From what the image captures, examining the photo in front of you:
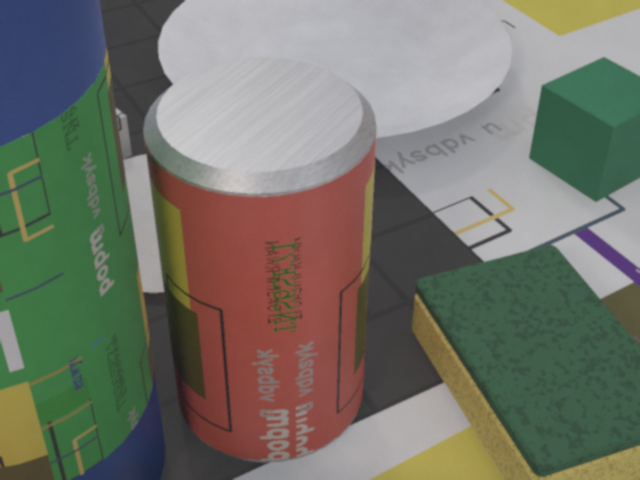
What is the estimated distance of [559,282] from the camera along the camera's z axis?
0.370 meters

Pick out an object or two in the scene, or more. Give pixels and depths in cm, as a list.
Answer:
- plate (359, 44): 54.6 cm
- block (590, 128): 43.5 cm

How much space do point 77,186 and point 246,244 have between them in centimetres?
5.4

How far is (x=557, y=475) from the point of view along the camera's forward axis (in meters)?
0.314

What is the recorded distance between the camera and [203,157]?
0.876 feet

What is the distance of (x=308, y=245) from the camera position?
0.278 meters

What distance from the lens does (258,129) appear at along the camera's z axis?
0.277m

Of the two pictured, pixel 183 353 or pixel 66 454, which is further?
pixel 183 353

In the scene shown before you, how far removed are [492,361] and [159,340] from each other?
12.7 cm

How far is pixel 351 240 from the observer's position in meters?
0.290

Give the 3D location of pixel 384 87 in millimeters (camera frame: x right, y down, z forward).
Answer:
(33, -78, 513)

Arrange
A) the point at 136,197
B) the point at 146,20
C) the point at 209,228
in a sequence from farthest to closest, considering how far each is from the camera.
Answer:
the point at 146,20 > the point at 136,197 > the point at 209,228

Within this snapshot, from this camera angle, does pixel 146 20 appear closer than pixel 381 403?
No

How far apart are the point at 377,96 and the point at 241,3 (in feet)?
0.352

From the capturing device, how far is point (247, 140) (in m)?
0.273

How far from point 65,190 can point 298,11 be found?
0.356 m

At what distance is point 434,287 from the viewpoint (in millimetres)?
368

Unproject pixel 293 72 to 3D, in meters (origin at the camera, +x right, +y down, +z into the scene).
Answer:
(-0.008, -0.050, 0.300)
